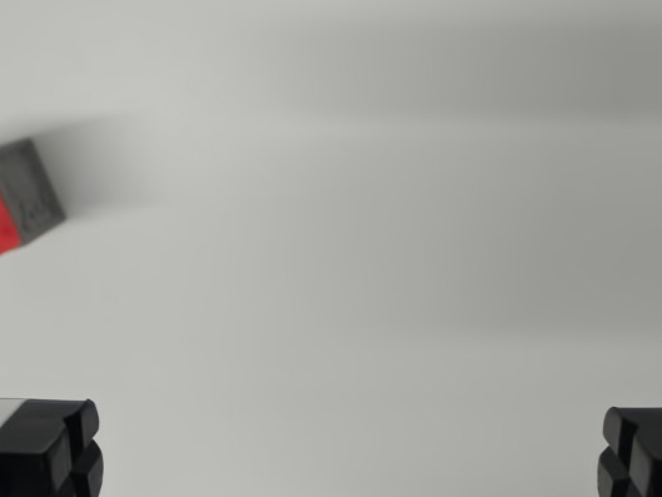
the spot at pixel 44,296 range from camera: 415 mm.
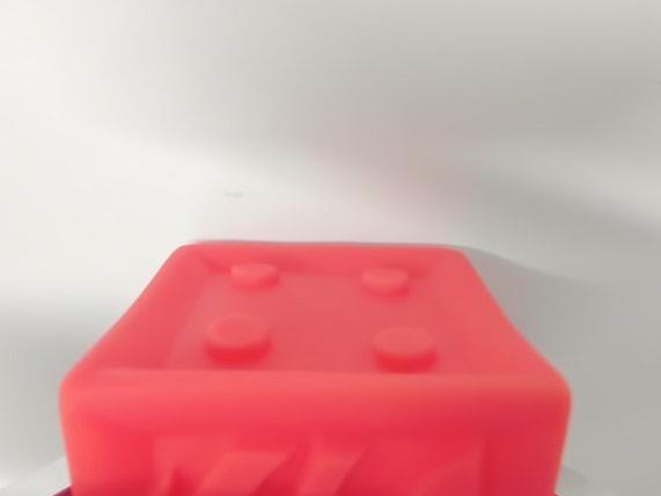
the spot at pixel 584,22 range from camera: 101 mm.
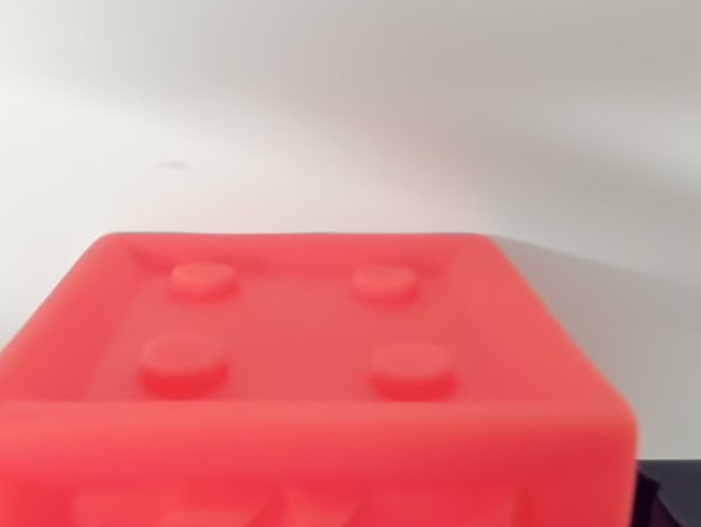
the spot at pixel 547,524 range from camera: 71 mm.
